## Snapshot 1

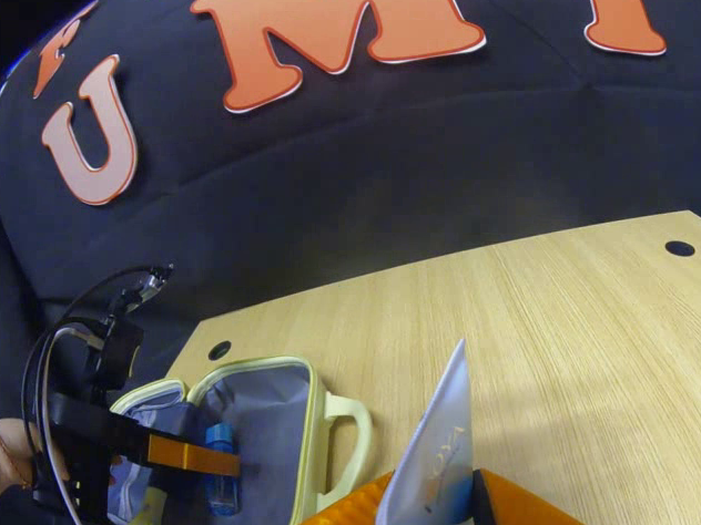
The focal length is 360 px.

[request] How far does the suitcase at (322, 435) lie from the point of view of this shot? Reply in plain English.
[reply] Along the camera's viewing axis, the suitcase at (322, 435) is 31.6 cm out.
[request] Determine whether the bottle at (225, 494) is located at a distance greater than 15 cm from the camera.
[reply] Yes
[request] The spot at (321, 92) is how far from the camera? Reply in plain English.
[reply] The photo places the spot at (321, 92) at a depth of 45.2 cm.
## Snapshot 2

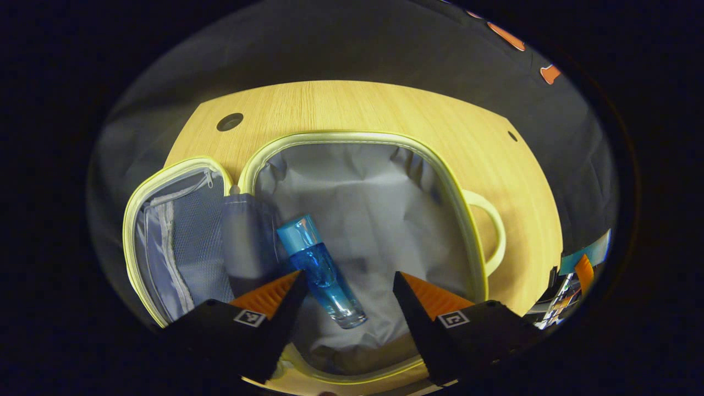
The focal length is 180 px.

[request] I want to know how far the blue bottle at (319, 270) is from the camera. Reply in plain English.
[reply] The blue bottle at (319, 270) appears at a camera distance of 15.1 cm.
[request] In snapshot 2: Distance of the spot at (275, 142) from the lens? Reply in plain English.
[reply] The photo places the spot at (275, 142) at a depth of 16.3 cm.
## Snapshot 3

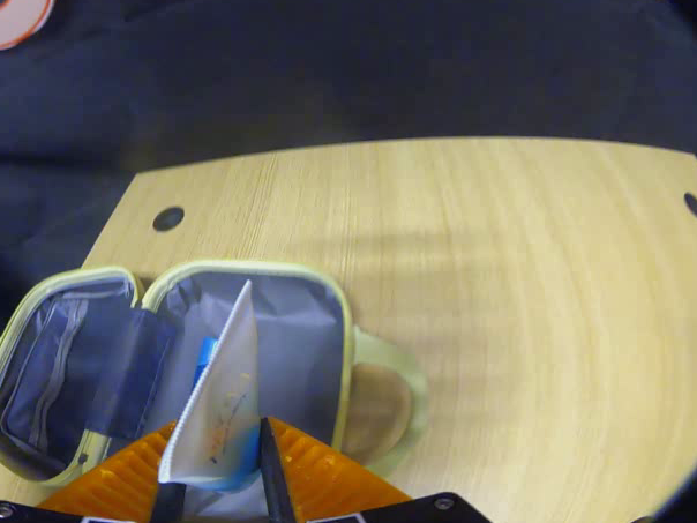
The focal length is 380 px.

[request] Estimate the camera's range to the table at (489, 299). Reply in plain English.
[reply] The camera sees the table at (489, 299) at a depth of 38.9 cm.
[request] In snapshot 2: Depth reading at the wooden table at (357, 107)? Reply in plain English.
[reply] The wooden table at (357, 107) has a depth from the camera of 30.4 cm.
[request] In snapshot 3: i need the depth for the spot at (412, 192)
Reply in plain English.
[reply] The estimated depth of the spot at (412, 192) from the camera is 49.8 cm.
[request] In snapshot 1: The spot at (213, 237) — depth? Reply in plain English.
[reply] Along the camera's viewing axis, the spot at (213, 237) is 61.6 cm out.
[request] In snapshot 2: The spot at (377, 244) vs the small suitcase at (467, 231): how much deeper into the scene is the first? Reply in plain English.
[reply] The front-to-back separation from the small suitcase at (467, 231) back to the spot at (377, 244) is 4.8 cm.
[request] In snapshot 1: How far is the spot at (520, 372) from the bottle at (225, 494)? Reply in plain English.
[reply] The Euclidean distance from the spot at (520, 372) to the bottle at (225, 494) measures 37.1 cm.
